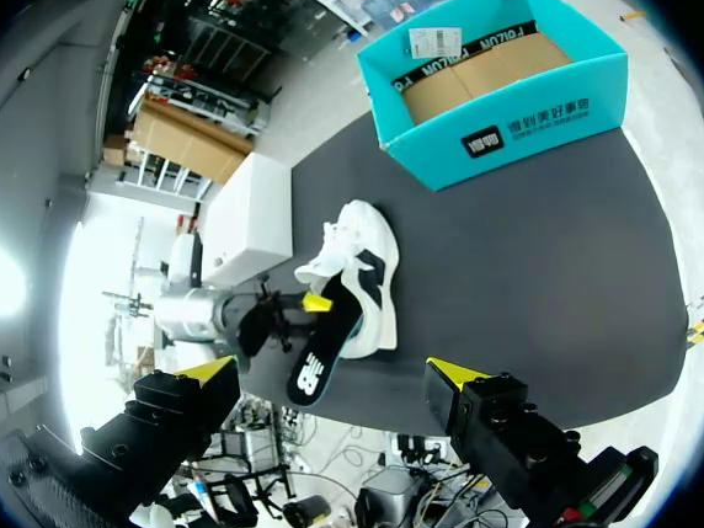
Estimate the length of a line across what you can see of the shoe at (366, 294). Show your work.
Actual size: about 25.1 cm
Endpoints: (327, 223), (395, 347)
Size in the image = sqrt((395 - 327)^2 + (347 - 223)^2) = 141 px
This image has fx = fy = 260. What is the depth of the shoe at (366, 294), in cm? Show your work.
Depth = focal length * actual size / size in the image = 260 * 25.1 / 141 = 46.3 cm
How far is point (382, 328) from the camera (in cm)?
42.0
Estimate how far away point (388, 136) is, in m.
0.329
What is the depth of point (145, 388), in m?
0.065
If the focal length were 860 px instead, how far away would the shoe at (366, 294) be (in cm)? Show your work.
Depth = focal length * actual size / size in the image = 860 * 25.1 / 141 = 153.1 cm
